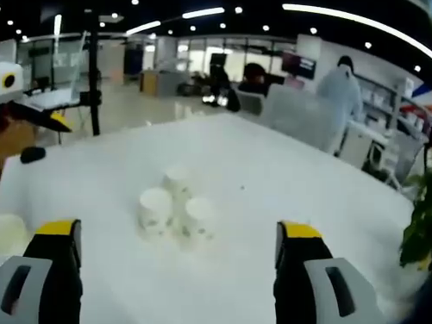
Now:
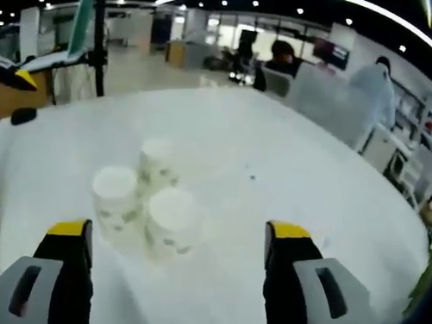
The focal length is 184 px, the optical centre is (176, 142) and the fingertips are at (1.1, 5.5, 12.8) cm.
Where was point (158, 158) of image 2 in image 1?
[178, 180]
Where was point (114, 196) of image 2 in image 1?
[159, 208]
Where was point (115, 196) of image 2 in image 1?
[160, 208]
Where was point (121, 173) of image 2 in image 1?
[159, 191]
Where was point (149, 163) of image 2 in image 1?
[171, 184]
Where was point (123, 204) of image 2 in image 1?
[166, 213]
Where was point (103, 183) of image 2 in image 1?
[148, 198]
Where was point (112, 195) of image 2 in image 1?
[157, 206]
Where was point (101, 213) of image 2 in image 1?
[149, 222]
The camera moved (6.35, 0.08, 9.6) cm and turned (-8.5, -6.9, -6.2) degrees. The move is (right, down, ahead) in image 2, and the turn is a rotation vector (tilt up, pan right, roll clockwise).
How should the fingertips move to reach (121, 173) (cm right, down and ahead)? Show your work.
Same point in image 1: (159, 191)
Lens distortion: small
Without the rotation = (159, 191) rotated by (8.5, 6.9, 6.2) degrees = (178, 162)
Shift in x = 178 - 121 = 57 px
Pixels from centre = 178 - 176 = 2 px
Depth = (focal length * move right - pixels from centre * move ahead) / shift = (184 * 6.35 - 2 * 9.6) / 57 = (1168.4 - 19.2) / 57 = 1149.2 / 57 = 20.2 cm
Right of the camera ~ -6.4 cm
Down from the camera ~ 3.5 cm
From the fingertips = (right, down, depth) - fingertips = (-6.4, 3.5, 20.2) - (1.1, 5.5, 12.8) = (-7.5, -2.0, 7.4) cm
Would the fingertips close on that exact spot? no
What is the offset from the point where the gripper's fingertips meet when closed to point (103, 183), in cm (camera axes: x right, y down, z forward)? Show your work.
Same point in image 1: (148, 198)
Lens distortion: too large to triangulate
Estimated depth ~ 17.7 cm
Right of the camera ~ -7.7 cm
Down from the camera ~ 4.2 cm
From the fingertips = (right, down, depth) - fingertips = (-7.7, 4.2, 17.7) - (1.1, 5.5, 12.8) = (-8.8, -1.3, 4.9) cm
Would the fingertips close on that exact spot? no
